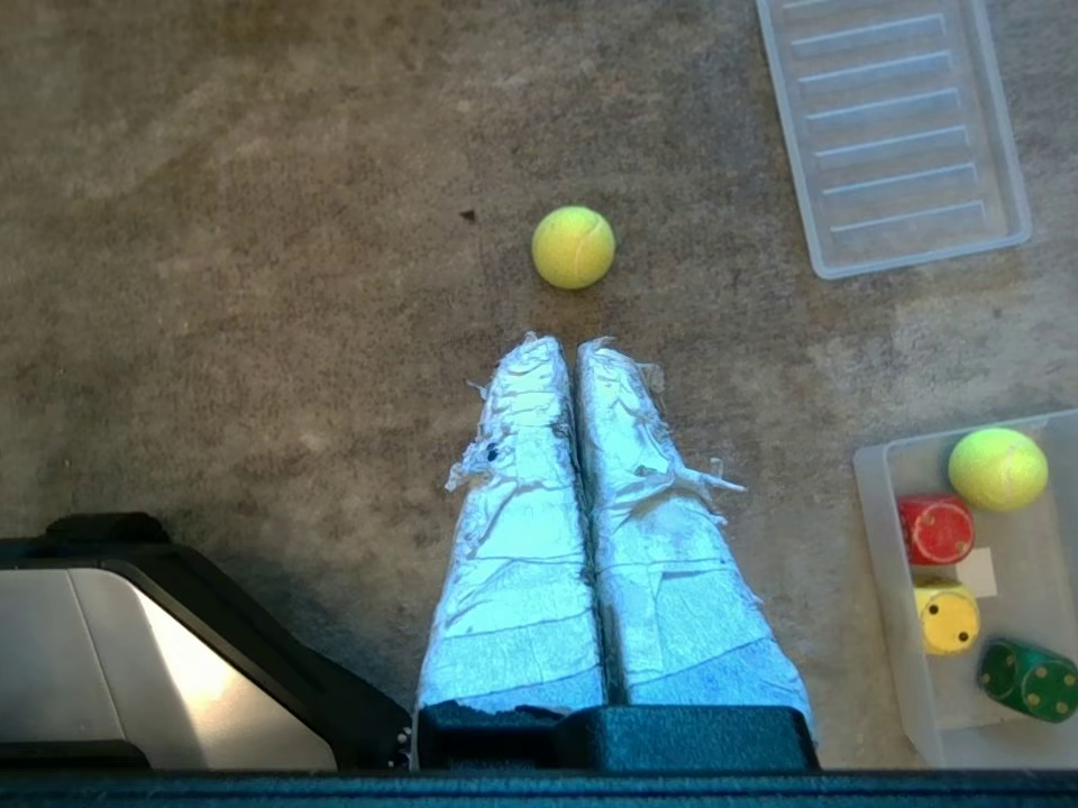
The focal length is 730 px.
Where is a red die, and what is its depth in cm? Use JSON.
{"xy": [934, 528], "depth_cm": 57.1}
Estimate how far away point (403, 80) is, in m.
0.64
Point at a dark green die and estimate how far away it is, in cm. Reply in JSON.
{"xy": [1031, 680], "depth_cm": 56.3}
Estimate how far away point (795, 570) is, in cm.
62.2
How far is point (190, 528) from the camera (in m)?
0.64
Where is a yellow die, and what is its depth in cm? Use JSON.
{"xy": [949, 618], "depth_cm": 56.7}
